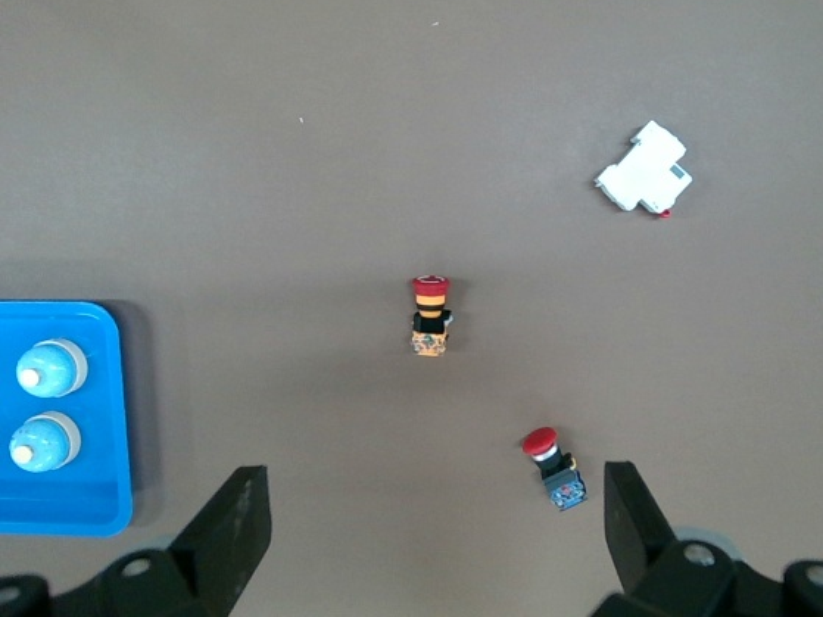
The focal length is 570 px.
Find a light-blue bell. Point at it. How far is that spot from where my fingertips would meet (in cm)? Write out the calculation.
Where the fingertips would meet: pixel (437, 473), depth ≈ 16.4 cm
Light-blue bell: pixel (53, 367), depth ≈ 59.7 cm
Forward = object depth - fingertip depth = 59.7 - 16.4 = 43.3 cm
Right of the fingertips ≈ -43.5 cm
Down from the fingertips ≈ 4.8 cm
Total distance = √(forward² + right² + down²) = √(43.3² + (-43.5)² + 4.8²) = 61.6 cm
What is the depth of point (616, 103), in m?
0.558
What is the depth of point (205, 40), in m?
0.584
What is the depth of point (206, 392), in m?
0.626
